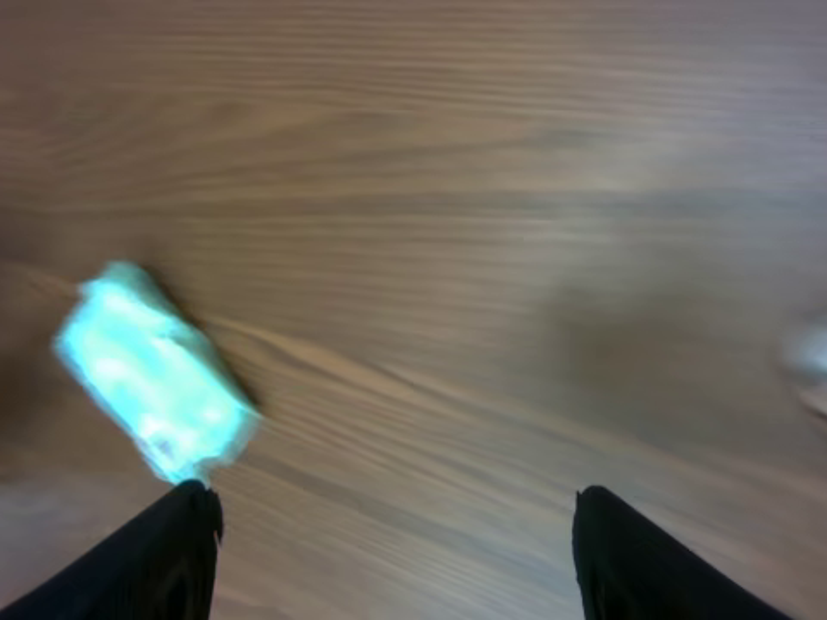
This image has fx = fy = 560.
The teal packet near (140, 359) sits 27 centimetres from the gripper's fingertips.
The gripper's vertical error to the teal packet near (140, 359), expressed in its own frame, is 9 centimetres down.
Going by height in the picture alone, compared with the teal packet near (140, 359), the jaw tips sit lower.
